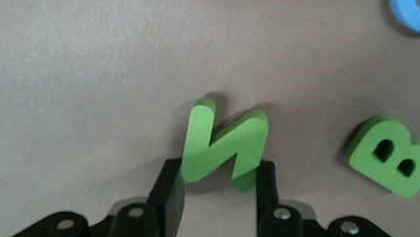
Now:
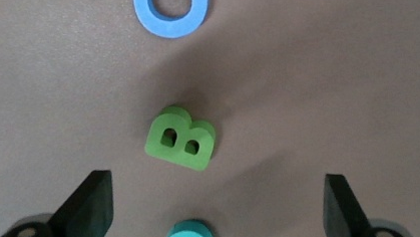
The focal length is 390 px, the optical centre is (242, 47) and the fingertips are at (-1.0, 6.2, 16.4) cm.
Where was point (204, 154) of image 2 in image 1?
[418, 179]
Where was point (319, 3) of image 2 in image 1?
out of view
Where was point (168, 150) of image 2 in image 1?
[377, 164]
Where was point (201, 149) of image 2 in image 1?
[416, 172]
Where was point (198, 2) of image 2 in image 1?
out of view
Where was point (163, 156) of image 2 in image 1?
[367, 170]
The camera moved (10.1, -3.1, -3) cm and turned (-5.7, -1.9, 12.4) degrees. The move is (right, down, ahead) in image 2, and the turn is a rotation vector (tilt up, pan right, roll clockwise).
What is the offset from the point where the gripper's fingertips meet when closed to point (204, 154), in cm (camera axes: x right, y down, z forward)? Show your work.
Match in image 1: (418, 179)
Lens distortion: small
With the camera's turn undone = (418, 179) rotated by (5.7, 1.9, -12.4) degrees = (449, 98)
Shift in x = 449 - 204 = 245 px
Pixels from centre = 449 - 242 = 207 px
Depth = (focal length * move right - pixels from centre * move ahead) / shift = (390 * 10.1 - 207 * (-3)) / 245 = (3939 - (-621)) / 245 = 4560 / 245 = 18.6 cm
Right of the camera = (x - centre x) * depth / focal length = (204 - 242) * 18.6 / 390 = -1.8 cm
Down from the camera = (y - centre y) * depth / focal length = (154 - 47) * 18.6 / 390 = 5.1 cm
From the fingertips = (right, down, depth) - fingertips = (-1.8, 5.1, 18.6) - (-1.0, 6.2, 16.4) = (-0.8, -1.1, 2.2) cm
Would closing now pinch that exact spot? no
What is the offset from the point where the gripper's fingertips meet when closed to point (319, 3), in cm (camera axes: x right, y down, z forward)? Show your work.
Match in image 1: out of view, so can't triangulate
Estimated depth ~ 17.3 cm
Right of the camera = (x - centre x) * depth / focal length = (319 - 242) * 17.3 / 390 = 3.4 cm
Down from the camera = (y - centre y) * depth / focal length = (3 - 47) * 17.3 / 390 = -2.0 cm
From the fingertips = (right, down, depth) - fingertips = (3.4, -2.0, 17.3) - (-1.0, 6.2, 16.4) = (4.4, -8.2, 0.9) cm
Would closing now pinch that exact spot? no
